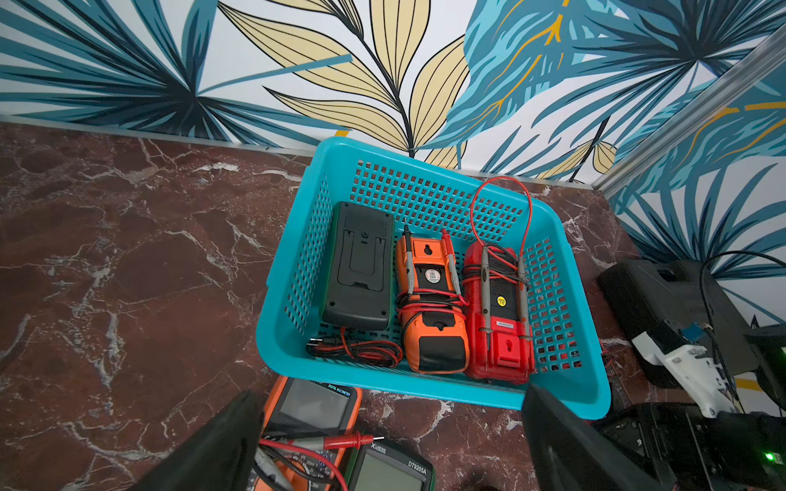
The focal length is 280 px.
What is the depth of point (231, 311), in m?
0.313
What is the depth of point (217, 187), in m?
0.382
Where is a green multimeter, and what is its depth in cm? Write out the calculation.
Position in the image: (383, 467)
Edges: (346, 465), (432, 465)
Span in pixels = 432 − 346 = 86 px
True span ≈ 8.6 cm
Depth = focal length × true span / span in pixels = 280 × 8.6 / 86 = 28.0 cm
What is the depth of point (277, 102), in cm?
41.0
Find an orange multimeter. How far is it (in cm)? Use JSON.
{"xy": [430, 299], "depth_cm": 34.2}
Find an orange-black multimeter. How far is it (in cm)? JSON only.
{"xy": [309, 408], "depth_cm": 25.6}
